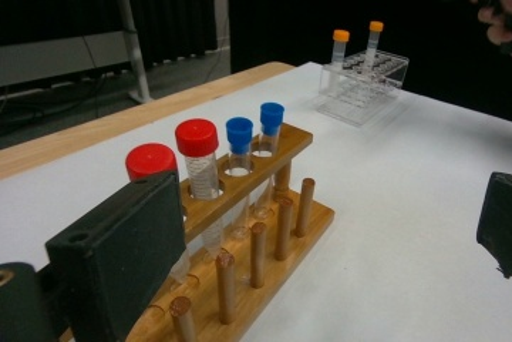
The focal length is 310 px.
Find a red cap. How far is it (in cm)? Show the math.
Location: (195, 131)
Edge pixels: (177, 137), (216, 137)
Apparent size = 216 - 177 = 39 px
Physical size ≈ 1.9 cm
Distance from the camera = focal length · physical size / apparent size = 310 · 1.9 / 39 = 15.1 cm
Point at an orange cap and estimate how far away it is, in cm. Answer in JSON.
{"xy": [340, 33], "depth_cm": 42.9}
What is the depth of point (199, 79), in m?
2.175
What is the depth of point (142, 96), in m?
1.731
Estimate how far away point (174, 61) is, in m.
2.386
